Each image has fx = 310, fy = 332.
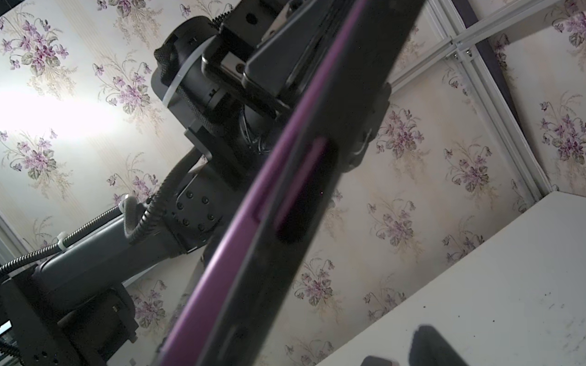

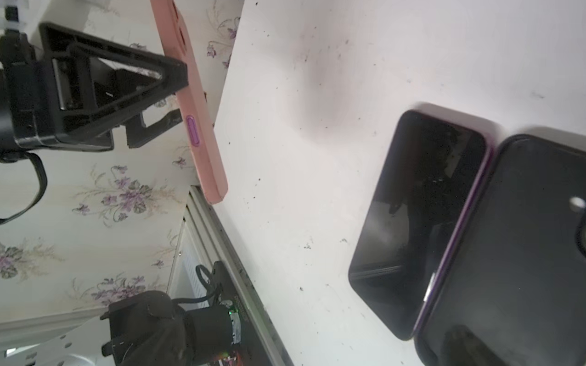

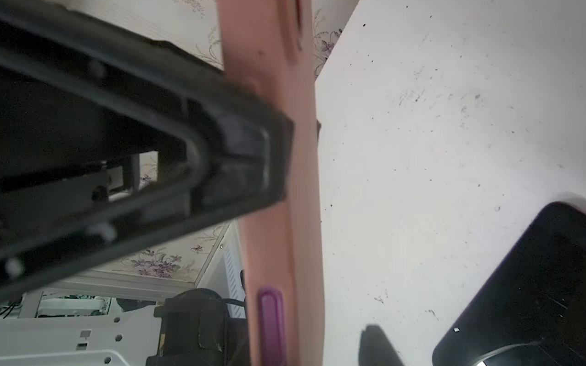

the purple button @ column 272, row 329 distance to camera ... 3 in
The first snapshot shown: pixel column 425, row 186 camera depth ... 28 in
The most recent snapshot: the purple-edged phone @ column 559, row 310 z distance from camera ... 7 in
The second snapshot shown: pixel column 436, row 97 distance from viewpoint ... 8 in
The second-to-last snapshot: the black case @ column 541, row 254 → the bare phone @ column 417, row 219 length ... 3 in
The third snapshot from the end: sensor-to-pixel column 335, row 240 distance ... 29 in
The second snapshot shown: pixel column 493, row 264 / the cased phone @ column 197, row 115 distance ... 8 in
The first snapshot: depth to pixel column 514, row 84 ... 26 in
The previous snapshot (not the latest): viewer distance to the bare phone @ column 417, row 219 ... 9 in
